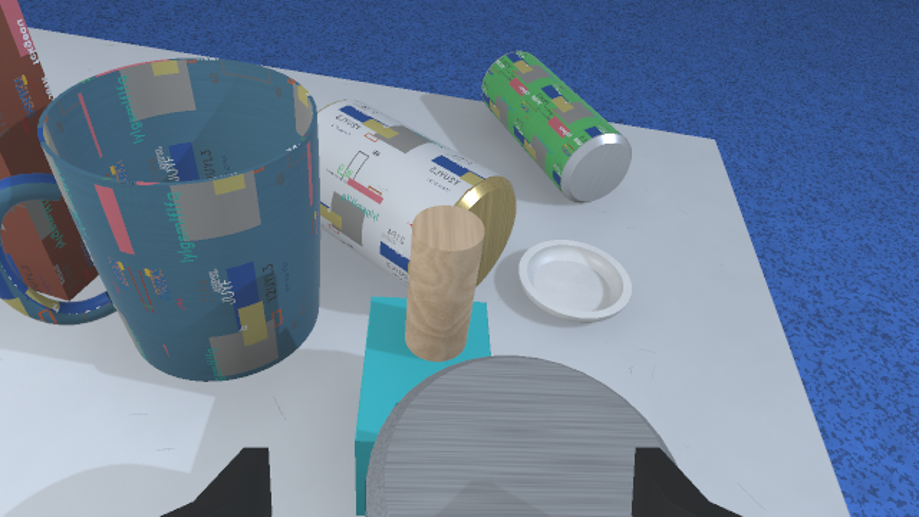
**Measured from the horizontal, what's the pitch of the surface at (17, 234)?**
90°

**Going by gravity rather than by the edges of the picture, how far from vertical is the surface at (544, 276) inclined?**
90°

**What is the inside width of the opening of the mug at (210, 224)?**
9.5cm

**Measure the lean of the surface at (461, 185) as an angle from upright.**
79°

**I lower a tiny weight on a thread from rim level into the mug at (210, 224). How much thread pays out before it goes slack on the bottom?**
10.8cm

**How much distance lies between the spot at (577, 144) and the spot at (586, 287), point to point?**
9.5cm

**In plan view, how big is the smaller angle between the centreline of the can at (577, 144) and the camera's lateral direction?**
67°

